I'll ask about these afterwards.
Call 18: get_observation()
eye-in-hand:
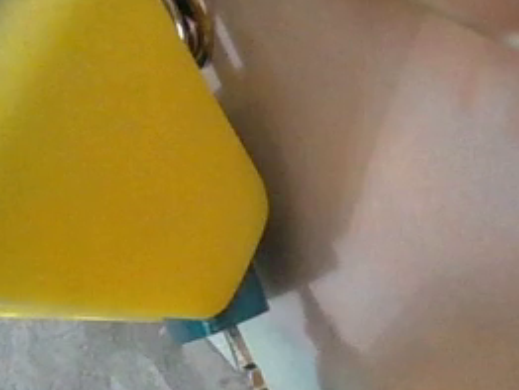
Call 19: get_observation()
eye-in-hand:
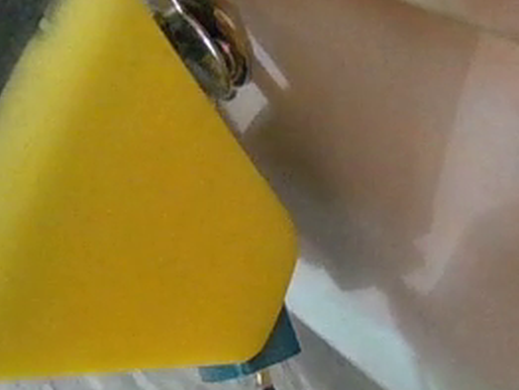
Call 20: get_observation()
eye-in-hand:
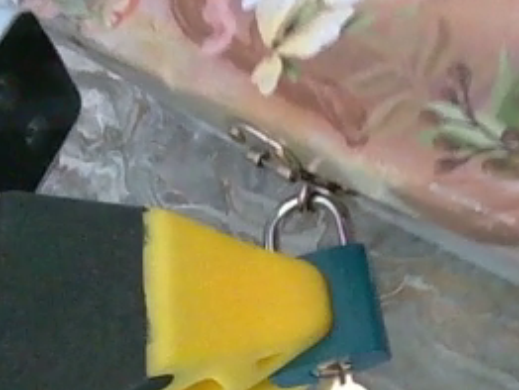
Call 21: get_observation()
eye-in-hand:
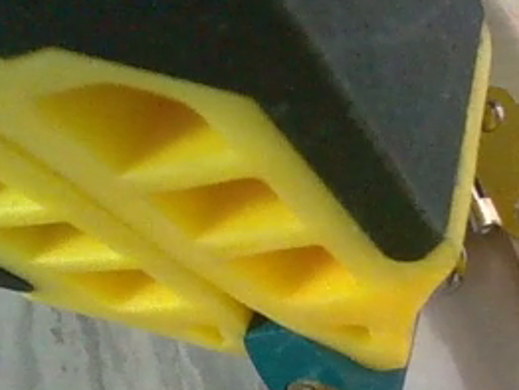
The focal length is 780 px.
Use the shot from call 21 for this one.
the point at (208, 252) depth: 6.7 centimetres.
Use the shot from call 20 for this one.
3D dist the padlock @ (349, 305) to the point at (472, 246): 3.9 centimetres.
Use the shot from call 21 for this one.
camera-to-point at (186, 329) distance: 9.0 centimetres.
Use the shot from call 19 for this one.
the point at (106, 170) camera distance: 6.1 centimetres.
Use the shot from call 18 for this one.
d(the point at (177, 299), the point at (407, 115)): 2.8 centimetres.
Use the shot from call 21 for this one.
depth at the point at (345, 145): 5.0 centimetres.
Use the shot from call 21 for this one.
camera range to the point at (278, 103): 4.7 centimetres.
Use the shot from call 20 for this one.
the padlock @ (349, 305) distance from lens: 15.8 centimetres.
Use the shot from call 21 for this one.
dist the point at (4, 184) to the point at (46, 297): 2.1 centimetres.
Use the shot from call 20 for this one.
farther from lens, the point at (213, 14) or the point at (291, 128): The point at (213, 14).
